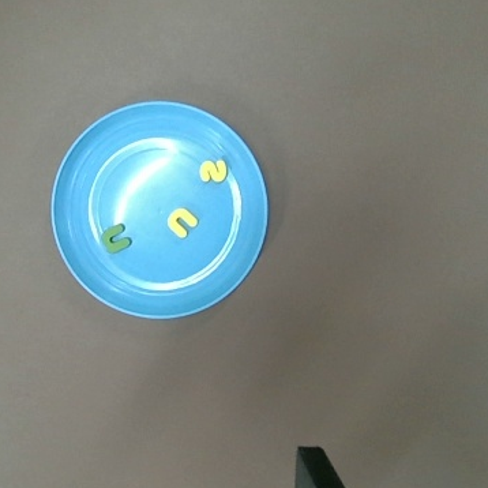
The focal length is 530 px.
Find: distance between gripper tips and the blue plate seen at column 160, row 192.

14.1 inches in a straight line.

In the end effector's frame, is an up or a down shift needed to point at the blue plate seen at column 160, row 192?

You'd move up.

